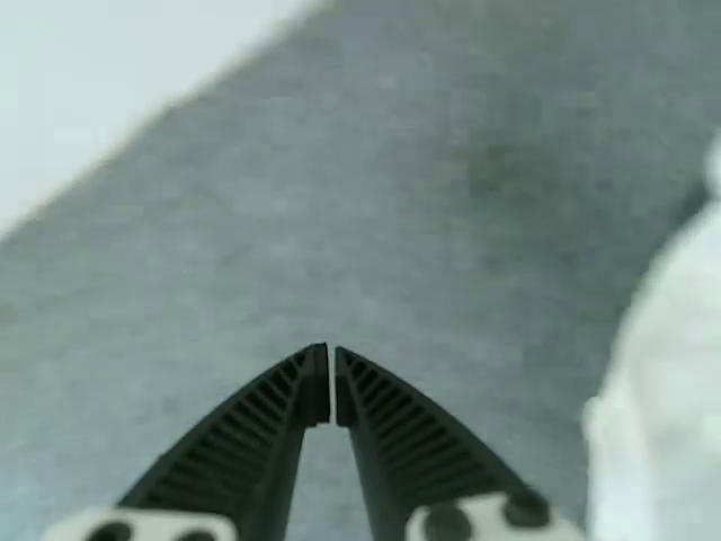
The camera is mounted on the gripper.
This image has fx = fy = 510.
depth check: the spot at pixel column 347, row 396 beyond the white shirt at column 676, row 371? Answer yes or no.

no

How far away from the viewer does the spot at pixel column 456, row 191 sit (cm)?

28.8 cm

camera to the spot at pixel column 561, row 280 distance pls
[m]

0.261 m

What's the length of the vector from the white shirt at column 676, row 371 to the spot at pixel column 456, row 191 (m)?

0.140 m

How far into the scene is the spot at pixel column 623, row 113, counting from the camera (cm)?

26.7 cm

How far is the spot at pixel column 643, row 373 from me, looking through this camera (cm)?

23.8 cm

